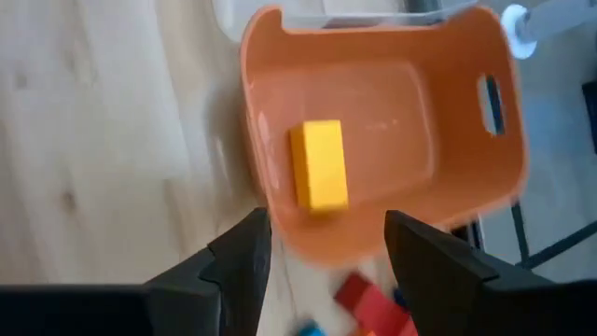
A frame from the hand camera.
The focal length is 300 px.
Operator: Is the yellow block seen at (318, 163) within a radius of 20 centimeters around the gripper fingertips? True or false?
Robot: True.
